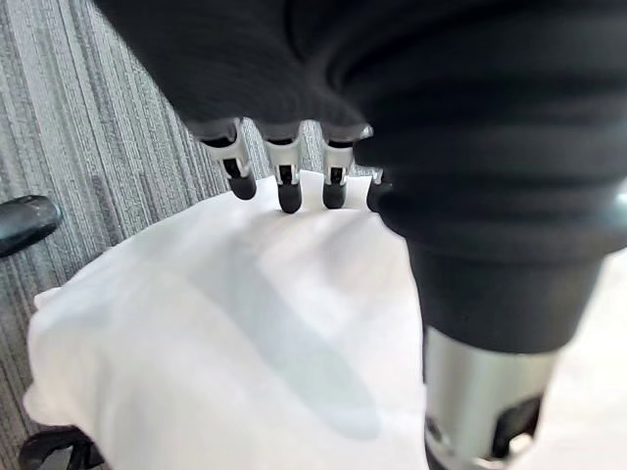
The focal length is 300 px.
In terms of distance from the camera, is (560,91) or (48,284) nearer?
(560,91)

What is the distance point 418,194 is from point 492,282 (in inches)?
0.81

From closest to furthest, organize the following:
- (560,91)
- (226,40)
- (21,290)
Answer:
(560,91) < (226,40) < (21,290)

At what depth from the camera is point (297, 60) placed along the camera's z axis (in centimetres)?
6.6

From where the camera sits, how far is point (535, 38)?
0.133 ft

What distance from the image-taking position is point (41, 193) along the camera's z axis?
1.577ft

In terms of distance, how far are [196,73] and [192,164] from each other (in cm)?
57.3

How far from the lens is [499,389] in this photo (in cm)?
5.9

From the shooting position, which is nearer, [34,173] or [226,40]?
[226,40]

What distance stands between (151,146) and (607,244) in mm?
659

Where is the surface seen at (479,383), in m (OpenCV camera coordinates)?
(0.032, 0.028, 0.060)

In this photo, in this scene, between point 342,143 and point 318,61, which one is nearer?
point 318,61

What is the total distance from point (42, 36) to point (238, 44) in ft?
2.256

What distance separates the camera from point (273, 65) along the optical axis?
0.071 m

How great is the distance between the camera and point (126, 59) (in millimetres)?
536

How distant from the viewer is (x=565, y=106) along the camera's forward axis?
0.043m

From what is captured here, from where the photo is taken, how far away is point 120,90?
53.3cm

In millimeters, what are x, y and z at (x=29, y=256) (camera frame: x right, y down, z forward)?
(-474, 15, 473)

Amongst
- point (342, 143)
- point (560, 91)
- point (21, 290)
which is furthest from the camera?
point (21, 290)

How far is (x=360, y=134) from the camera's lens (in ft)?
0.399

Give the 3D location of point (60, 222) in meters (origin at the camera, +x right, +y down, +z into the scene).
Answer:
(-0.429, -0.039, 0.481)

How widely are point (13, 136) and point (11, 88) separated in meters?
0.078

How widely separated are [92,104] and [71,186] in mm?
151
